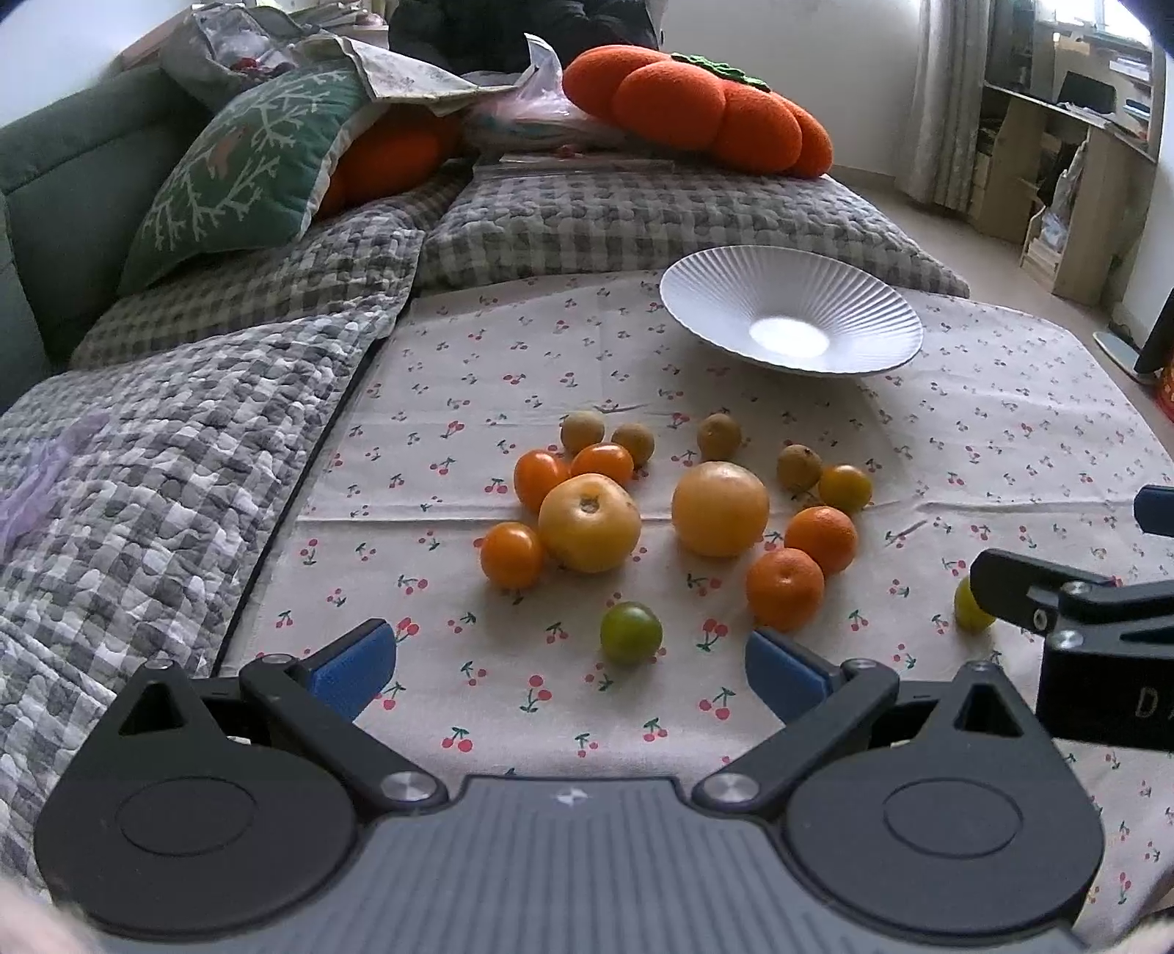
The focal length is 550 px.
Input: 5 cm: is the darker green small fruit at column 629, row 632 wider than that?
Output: No.
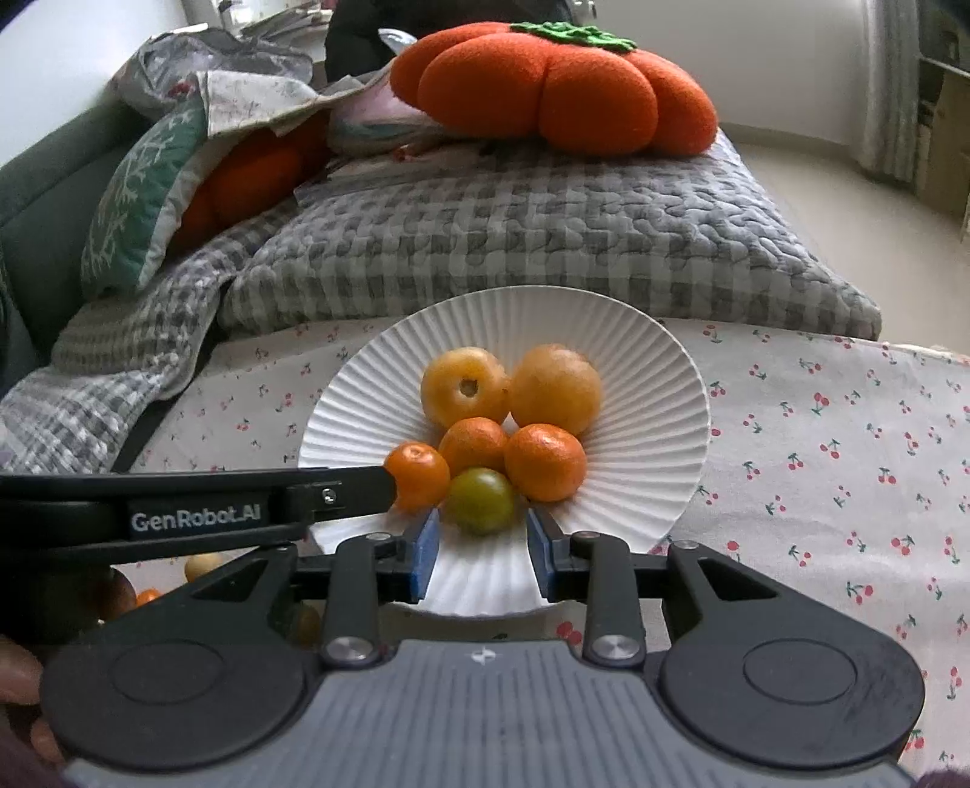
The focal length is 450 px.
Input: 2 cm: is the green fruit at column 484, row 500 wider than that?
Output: Yes.
